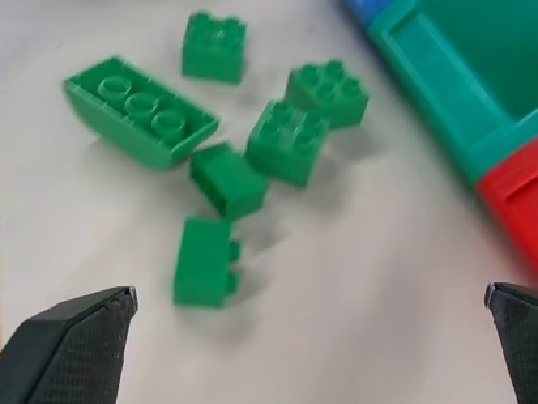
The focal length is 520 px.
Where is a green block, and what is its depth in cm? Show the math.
Pixel: (133, 111)
Edge pixels: (75, 76), (193, 148)
Size in pixels = sqrt((193 - 75)^2 + (148 - 76)^2) = 138 px
Physical size: about 6.0 cm
Depth = focal length * physical size / size in pixels = 520 * 6.0 / 138 = 22.6 cm
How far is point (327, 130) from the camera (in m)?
0.239
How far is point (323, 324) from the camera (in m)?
0.197
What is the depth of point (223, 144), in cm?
22.6
